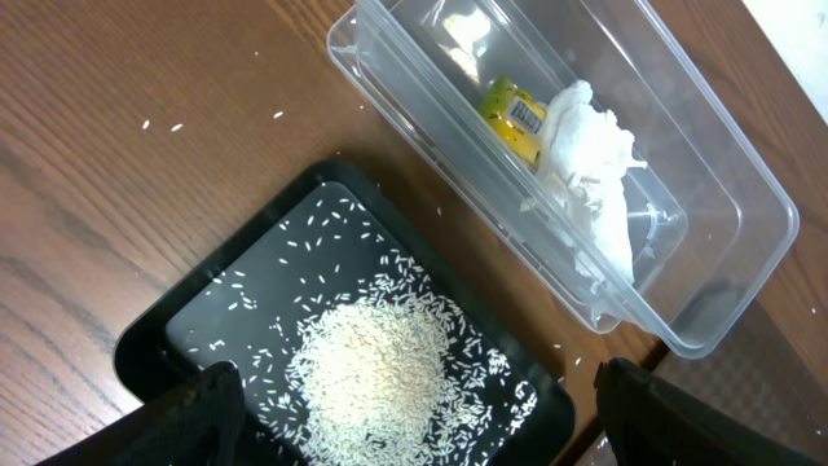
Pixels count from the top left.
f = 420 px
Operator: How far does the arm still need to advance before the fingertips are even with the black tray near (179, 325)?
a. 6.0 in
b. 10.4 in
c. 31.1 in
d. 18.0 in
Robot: a
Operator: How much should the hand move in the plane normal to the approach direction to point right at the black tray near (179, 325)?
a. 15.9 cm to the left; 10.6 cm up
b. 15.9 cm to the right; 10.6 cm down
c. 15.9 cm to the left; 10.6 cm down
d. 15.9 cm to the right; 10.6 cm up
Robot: c
